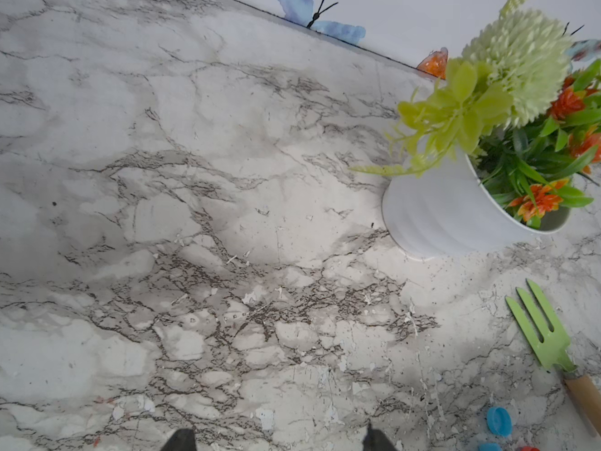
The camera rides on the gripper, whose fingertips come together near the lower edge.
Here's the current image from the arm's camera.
> Determine the lateral and vertical displacement of the end effector required to align it with the flower pot at (x=442, y=214) in the gripper's frame. A rough figure will do. Answer in a sentence.
The sideways and vertical offset from the gripper's axis to the flower pot at (x=442, y=214) is 14 cm right and 1 cm up.
> tcp to the green fork at (x=548, y=339) along the approach axis, how far
A rough figure will do. Answer in a sentence.
For the fingertips to be even with the green fork at (x=548, y=339), the arm must advance 23 cm.
> In the direction the gripper is pointing, how far off is the flower pot at (x=442, y=214)? A rough figure will do. Answer in a sentence.
The forward offset of the flower pot at (x=442, y=214) from the gripper's fingertips along the gripper's axis is 18 cm.
